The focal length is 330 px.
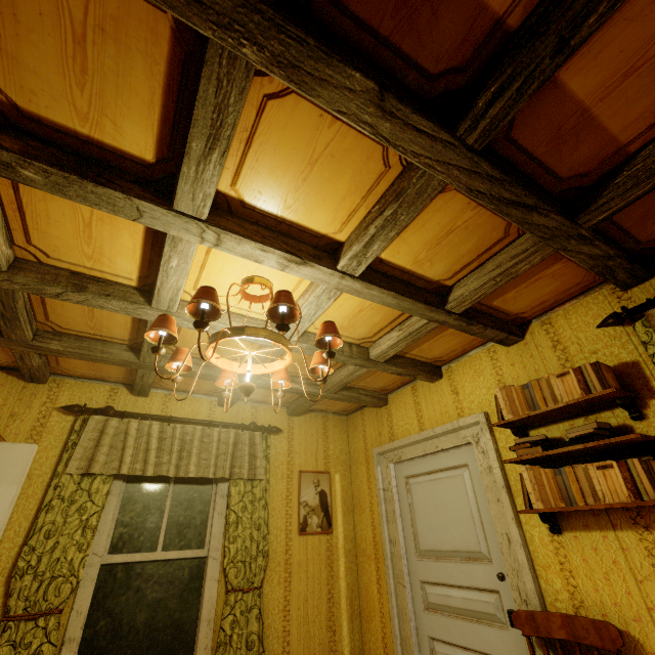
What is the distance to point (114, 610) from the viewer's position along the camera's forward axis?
8.58ft

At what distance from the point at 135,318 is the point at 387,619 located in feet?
11.6

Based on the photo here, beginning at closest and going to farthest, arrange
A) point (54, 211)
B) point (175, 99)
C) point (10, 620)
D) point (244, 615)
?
point (175, 99), point (54, 211), point (10, 620), point (244, 615)

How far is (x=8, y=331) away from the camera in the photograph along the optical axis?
223 cm

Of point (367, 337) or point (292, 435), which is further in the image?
point (292, 435)

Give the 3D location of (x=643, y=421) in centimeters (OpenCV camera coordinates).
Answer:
(181, 54, 188)

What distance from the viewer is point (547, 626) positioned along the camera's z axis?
1906 mm

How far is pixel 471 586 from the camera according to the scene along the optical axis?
8.36 ft

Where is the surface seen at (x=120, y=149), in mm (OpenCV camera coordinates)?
(-847, -725, 1338)

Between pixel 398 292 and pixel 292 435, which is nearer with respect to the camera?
pixel 398 292

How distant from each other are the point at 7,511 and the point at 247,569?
1.95 m

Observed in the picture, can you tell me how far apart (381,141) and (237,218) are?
77cm

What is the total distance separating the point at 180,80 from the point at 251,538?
353 cm

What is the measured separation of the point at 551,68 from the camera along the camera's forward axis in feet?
3.47

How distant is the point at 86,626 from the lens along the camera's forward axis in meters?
2.50

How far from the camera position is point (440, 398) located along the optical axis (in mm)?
3182

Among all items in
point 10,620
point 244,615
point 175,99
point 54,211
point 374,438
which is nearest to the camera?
point 175,99

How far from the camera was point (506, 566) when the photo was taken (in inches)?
91.4

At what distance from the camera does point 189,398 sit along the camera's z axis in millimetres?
3584

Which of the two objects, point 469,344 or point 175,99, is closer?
point 175,99

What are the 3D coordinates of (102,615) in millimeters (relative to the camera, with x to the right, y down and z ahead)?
(-1764, 2263, 2572)

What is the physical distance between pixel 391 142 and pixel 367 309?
4.21 ft

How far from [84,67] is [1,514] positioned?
2.39 m
